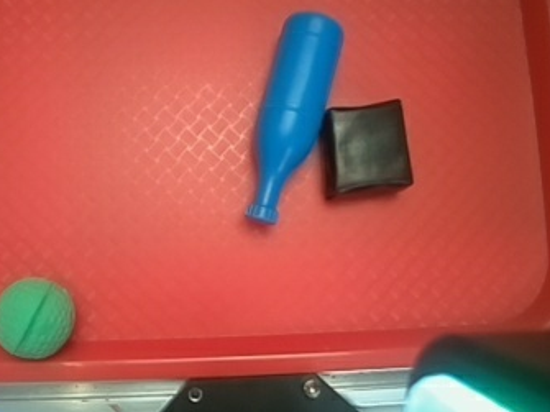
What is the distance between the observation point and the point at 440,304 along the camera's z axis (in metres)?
0.301

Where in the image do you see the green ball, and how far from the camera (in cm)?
(33, 317), 23.6 cm

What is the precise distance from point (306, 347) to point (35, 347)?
0.134 metres

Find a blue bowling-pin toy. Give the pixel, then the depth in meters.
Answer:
[291,109], 0.281 meters

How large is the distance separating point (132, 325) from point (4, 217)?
0.302ft

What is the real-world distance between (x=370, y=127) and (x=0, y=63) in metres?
0.207

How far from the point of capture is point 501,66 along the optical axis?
32.1 cm

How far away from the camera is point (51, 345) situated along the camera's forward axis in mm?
242

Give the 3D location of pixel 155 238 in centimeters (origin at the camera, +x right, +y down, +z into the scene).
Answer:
(-6.4, 1.8, 28.8)

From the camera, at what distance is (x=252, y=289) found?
29.1cm

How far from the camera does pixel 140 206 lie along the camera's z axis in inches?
11.40

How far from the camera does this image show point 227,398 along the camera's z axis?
26.4 cm

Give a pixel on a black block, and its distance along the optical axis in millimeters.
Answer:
(368, 150), 291 millimeters

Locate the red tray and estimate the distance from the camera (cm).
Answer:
(43,69), 29.2 cm

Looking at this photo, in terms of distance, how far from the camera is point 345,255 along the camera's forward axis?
299 mm

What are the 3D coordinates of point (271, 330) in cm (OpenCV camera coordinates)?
(-0.1, 6.7, 29.0)

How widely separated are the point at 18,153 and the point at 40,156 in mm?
12

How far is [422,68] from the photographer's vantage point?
1.035 ft
